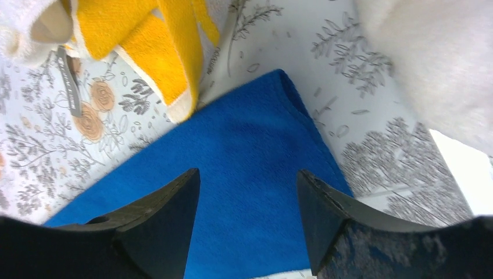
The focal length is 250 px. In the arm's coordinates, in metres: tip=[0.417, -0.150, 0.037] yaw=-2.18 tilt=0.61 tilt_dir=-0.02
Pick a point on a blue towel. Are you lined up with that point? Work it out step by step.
Blue towel: at (249, 139)
Going straight down, the gripper lands at: (264, 151)
Offset right in the image ≈ -0.012 m
Offset up in the image ≈ 0.008 m
Image right, in the arm's axes = (cos(yaw), sin(yaw)) = (cos(-2.18), sin(-2.18)) = (-0.572, -0.820)
Image up, in the arm's axes = (-sin(yaw), cos(yaw)) = (0.820, -0.572)
Move = offset right * image right + offset up * image up = -0.012 * (-0.572, -0.820) + 0.008 * (0.820, -0.572) = (0.013, 0.005) m
Goal = tip + move = (0.417, -0.150) + (0.013, 0.005) = (0.430, -0.145) m
Length of the move = sqrt(0.013^2 + 0.005^2) = 0.014 m
Lined up (within 0.02 m)? 0.014 < 0.02, so yes
